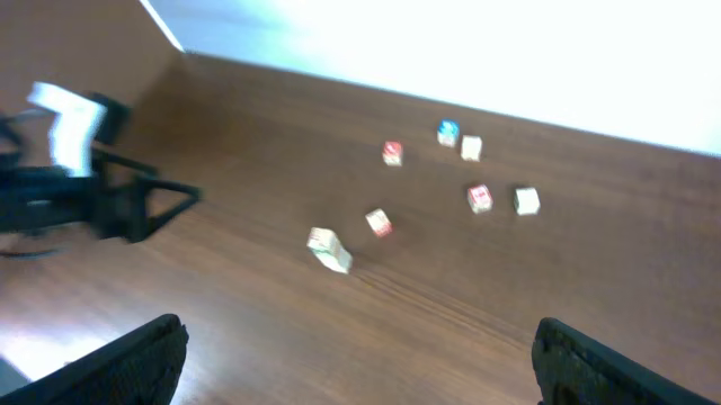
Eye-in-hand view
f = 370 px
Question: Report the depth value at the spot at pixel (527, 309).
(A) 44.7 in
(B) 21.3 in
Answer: (B)

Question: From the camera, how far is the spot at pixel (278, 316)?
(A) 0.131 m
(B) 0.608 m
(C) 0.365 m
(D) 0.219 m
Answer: (B)

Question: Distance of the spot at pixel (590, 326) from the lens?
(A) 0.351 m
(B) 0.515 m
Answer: (B)

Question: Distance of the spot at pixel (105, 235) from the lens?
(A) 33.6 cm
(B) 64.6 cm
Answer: (A)

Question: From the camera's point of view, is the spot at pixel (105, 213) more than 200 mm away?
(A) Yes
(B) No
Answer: (A)

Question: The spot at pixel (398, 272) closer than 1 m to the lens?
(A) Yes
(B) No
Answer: (A)

